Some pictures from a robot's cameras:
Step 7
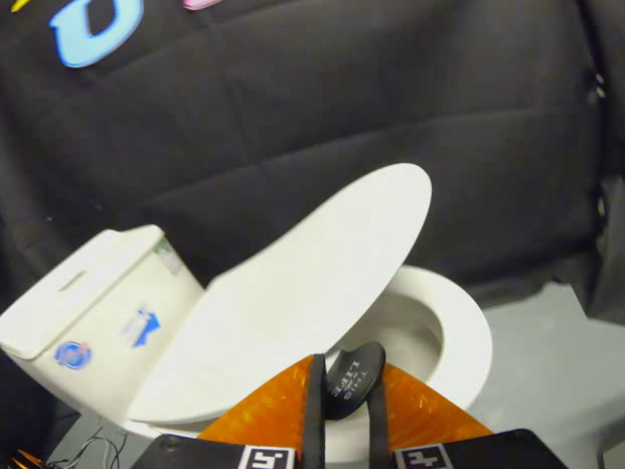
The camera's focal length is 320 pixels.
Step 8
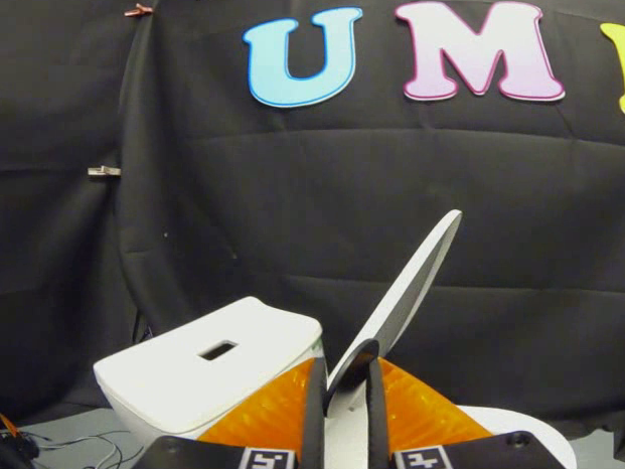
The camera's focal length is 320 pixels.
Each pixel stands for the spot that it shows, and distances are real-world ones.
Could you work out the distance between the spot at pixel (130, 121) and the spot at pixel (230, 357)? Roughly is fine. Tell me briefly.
Straight line: 89 cm.

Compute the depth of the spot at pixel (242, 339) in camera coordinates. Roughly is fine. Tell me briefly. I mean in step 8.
54 cm, roughly.

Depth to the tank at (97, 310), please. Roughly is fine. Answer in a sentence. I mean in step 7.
Its depth is about 41 cm.

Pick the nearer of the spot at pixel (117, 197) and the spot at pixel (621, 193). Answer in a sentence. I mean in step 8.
Pretty sure it's the spot at pixel (621, 193).

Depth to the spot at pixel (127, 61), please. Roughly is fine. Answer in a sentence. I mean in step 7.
The camera is 55 cm from the spot at pixel (127, 61).

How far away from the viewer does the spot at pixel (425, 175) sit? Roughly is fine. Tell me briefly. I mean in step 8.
Estimated at 62 cm.

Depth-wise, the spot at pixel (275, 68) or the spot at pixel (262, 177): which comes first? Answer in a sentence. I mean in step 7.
The spot at pixel (275, 68) is closer to the camera.

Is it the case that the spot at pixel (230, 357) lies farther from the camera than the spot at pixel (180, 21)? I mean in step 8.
No.

